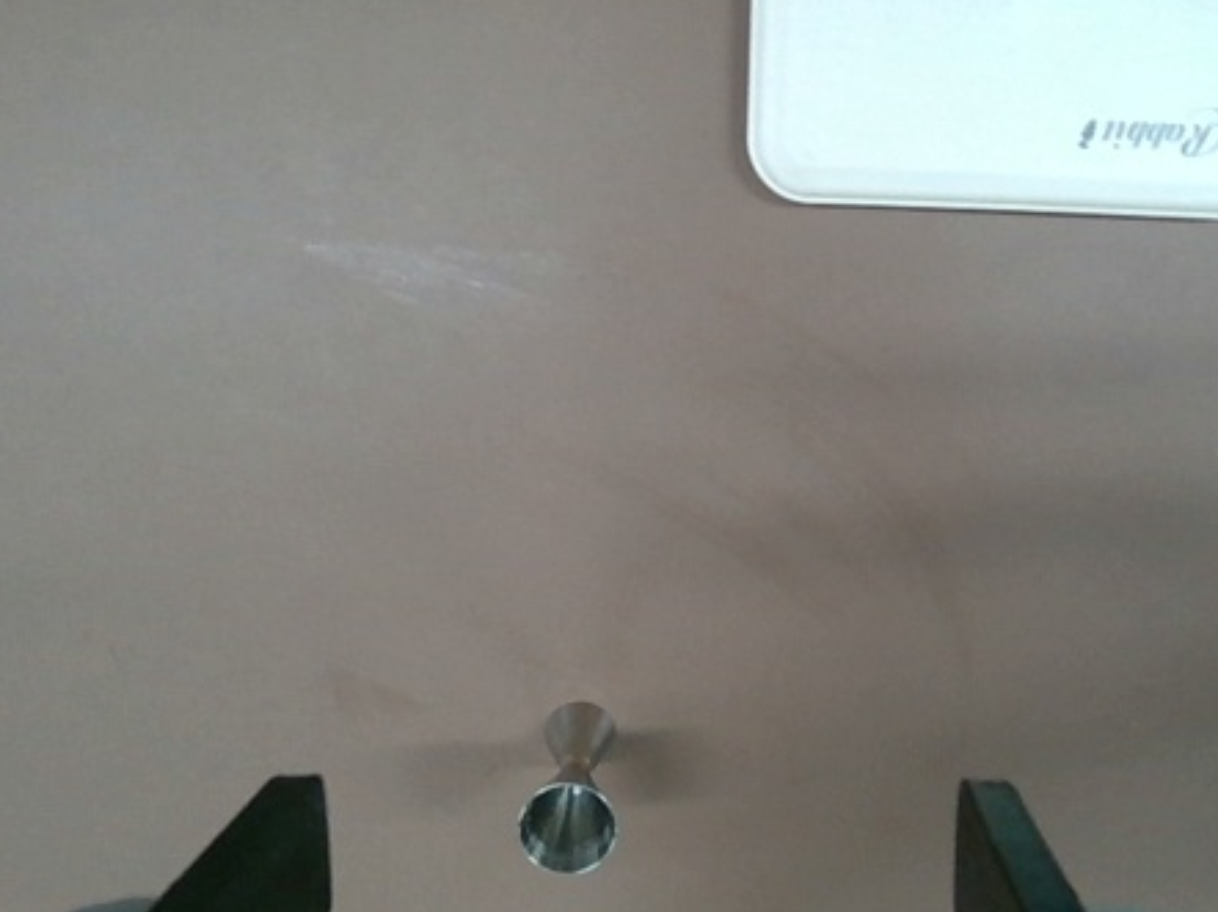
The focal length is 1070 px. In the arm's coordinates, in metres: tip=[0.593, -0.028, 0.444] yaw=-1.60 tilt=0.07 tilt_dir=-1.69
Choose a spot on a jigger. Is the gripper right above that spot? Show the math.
Jigger: at (566, 805)
Spot straight below the gripper: (634, 477)
Error right in the image ~ -0.039 m
Error up in the image ~ -0.152 m
Image right, in the arm's axes = (cos(yaw), sin(yaw)) = (cos(-1.60), sin(-1.60)) = (-0.029, -1.000)
Image up, in the arm's axes = (-sin(yaw), cos(yaw)) = (1.000, -0.029)
Move = error right * image right + error up * image up = -0.039 * (-0.029, -1.000) + (-0.152) * (1.000, -0.029) = (-0.151, 0.043) m
Goal = tip + move = (0.593, -0.028) + (-0.151, 0.043) = (0.442, 0.015) m
Distance to move = sqrt((-0.151)**2 + 0.043**2) = 0.157 m
Lined up (within 0.02 m)? 0.157 >= 0.02, so no
